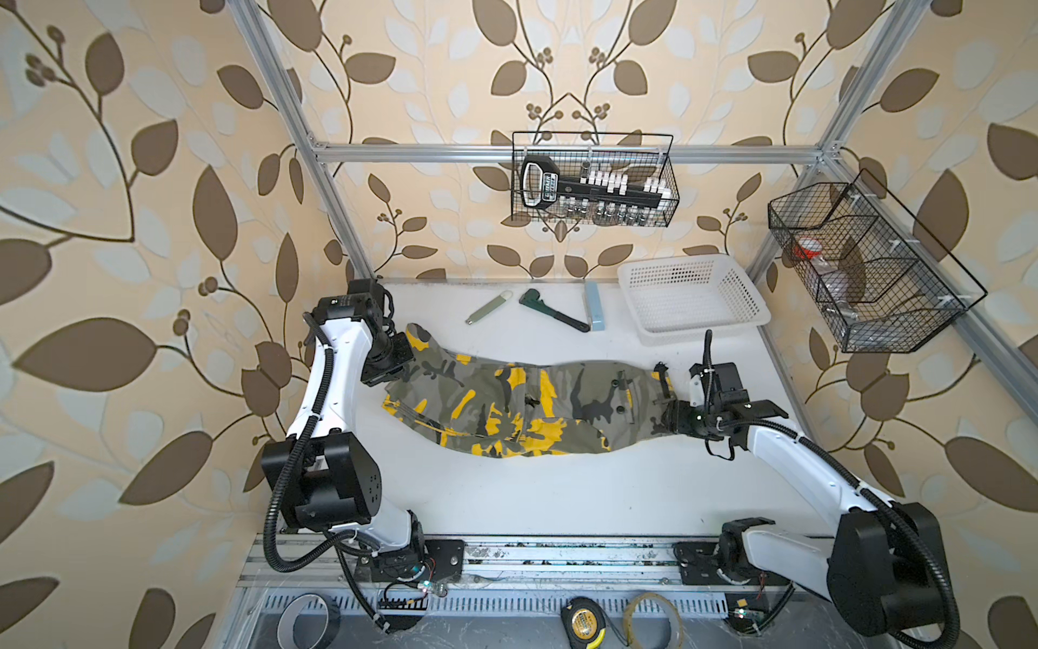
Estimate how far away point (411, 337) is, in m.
0.885
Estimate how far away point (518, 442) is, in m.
0.871
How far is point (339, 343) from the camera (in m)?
0.526
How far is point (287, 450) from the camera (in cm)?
42.4
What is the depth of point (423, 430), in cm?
85.0
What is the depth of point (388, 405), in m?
0.780
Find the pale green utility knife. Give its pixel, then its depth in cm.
(496, 302), 117.0 cm
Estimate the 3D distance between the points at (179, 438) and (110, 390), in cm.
12.8
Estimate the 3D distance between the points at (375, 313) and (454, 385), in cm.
35.1
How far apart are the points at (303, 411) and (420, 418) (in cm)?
39.1
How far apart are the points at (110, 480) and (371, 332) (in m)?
0.372
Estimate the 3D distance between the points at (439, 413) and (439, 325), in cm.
43.8
